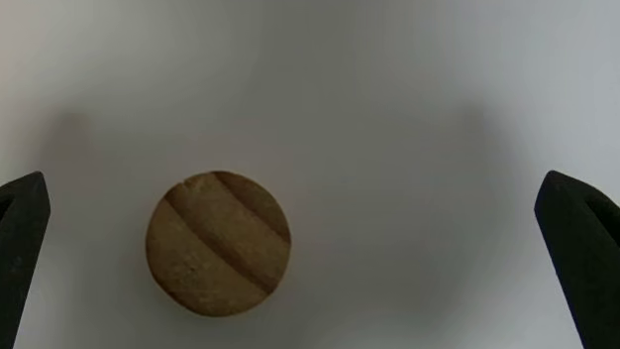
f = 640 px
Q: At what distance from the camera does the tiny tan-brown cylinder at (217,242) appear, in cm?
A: Roughly 14.8cm from the viewpoint.
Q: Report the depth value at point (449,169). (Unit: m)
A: I'd estimate 0.175m.
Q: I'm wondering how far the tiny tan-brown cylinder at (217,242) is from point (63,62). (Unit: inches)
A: Around 2.7in, point to point.
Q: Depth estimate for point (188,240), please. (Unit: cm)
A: I'd estimate 14.8cm.
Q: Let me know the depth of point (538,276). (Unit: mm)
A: I'd estimate 174mm.
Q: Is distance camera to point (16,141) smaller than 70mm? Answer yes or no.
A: No
